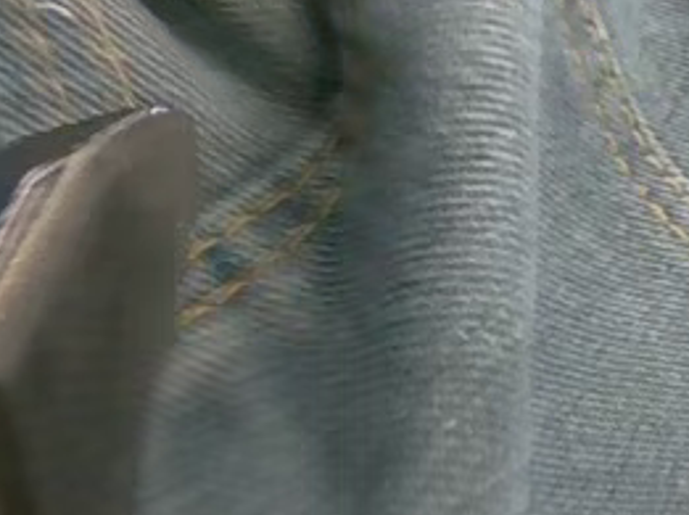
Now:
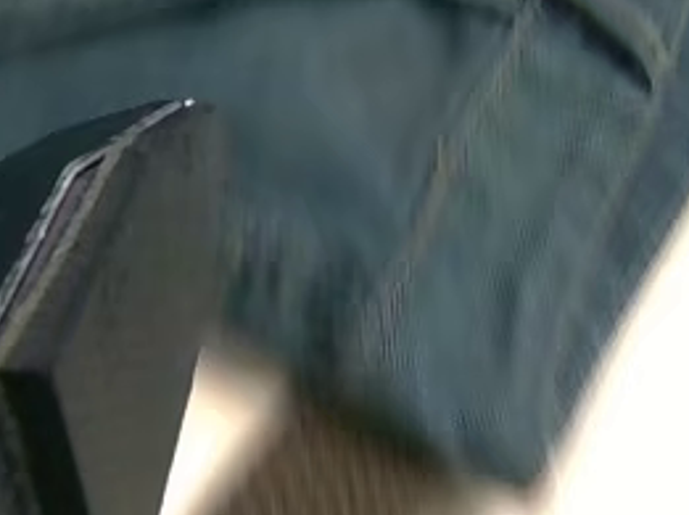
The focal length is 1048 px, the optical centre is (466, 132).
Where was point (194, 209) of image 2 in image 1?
on the gripper
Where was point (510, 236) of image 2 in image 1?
out of view
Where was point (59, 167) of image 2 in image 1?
on the gripper
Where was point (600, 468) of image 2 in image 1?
out of view
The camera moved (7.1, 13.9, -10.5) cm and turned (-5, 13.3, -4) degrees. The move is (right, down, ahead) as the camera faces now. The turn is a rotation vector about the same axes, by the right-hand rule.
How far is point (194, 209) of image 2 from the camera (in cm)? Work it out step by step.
Same point in image 1: it moves with the camera, so can't triangulate
Depth by eye ≈ 9.2 cm
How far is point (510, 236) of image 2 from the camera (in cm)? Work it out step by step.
Same point in image 1: out of view, so can't triangulate
Depth by eye ≈ 20.6 cm
